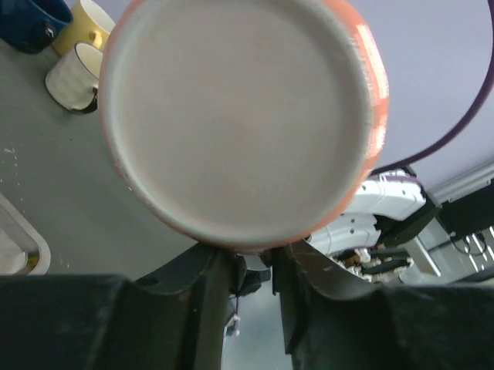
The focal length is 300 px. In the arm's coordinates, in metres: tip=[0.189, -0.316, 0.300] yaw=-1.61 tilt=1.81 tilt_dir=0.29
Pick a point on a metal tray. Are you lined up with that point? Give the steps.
Metal tray: pixel (25, 250)
Where the gripper would land, going straight down: below the picture
Offset right in the picture ≈ -0.057 m
Offset up in the picture ≈ 0.131 m
Picture right, in the arm's axes = (cos(yaw), sin(yaw)) = (cos(-1.61), sin(-1.61)) = (-0.039, -0.999)
Picture up, in the arm's axes = (-sin(yaw), cos(yaw)) = (0.999, -0.039)
Move = offset right × picture right + offset up × picture up = -0.057 × (-0.039, -0.999) + 0.131 × (0.999, -0.039) = (0.133, 0.052) m
Goal = tip + move = (0.189, -0.316) + (0.133, 0.052) = (0.322, -0.264) m
Length of the move = √(0.133² + 0.052²) = 0.143 m
Lined up (within 0.02 m)? 0.143 ≥ 0.02, so no
